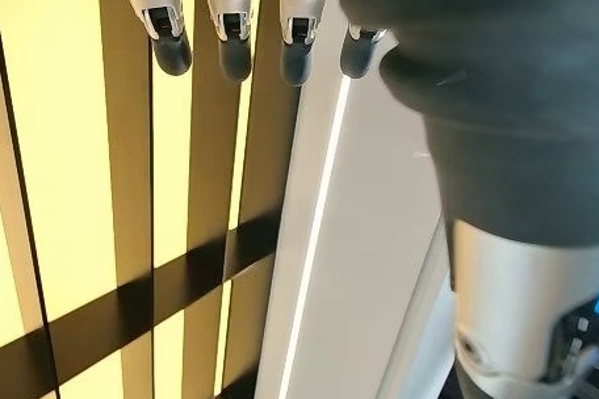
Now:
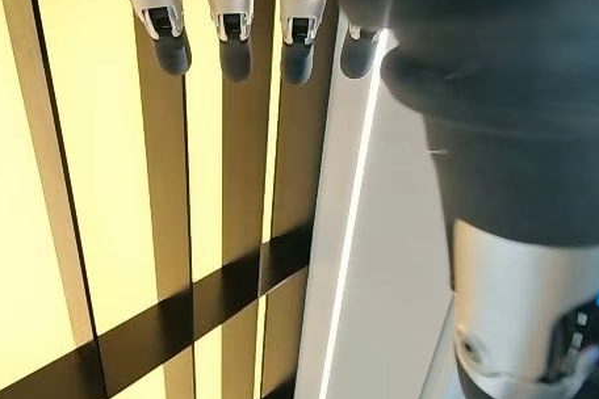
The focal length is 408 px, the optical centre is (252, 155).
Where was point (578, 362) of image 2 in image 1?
on the gripper
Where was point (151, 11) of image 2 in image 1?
on the gripper
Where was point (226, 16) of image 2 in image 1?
on the gripper
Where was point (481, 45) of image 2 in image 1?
on the gripper
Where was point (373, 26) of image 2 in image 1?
on the gripper
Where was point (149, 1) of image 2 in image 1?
on the gripper
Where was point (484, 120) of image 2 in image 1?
on the gripper
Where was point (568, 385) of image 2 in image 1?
on the gripper
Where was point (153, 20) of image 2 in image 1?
on the gripper
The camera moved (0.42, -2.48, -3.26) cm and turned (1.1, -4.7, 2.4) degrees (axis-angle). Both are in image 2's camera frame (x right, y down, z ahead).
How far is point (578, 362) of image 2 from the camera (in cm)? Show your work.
In image 1: it moves with the camera, so can't triangulate
Estimated depth: about 6.3 cm
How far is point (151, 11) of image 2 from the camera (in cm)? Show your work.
In image 1: it moves with the camera, so can't triangulate
Estimated depth: about 14.4 cm
